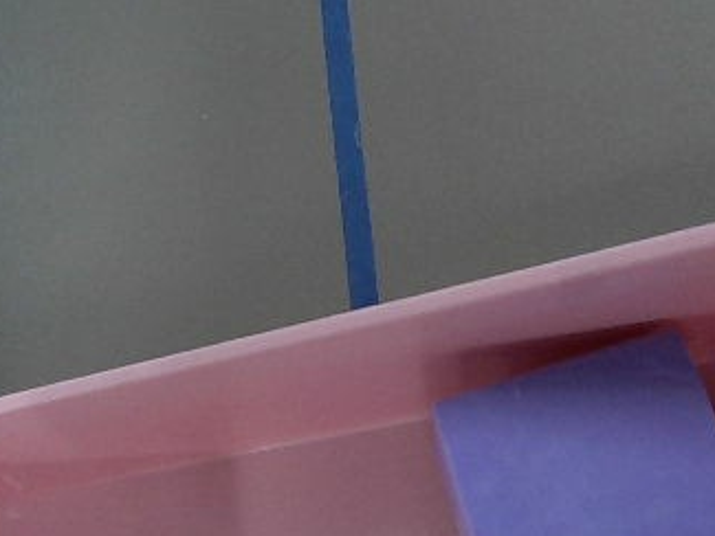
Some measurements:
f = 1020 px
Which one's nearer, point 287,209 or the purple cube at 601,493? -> The purple cube at 601,493.
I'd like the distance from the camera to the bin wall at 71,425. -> 27 cm.
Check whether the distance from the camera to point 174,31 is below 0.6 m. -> Yes.
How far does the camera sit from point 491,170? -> 33 cm.
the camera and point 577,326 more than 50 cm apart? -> No.
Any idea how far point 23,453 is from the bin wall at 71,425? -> 4 cm.
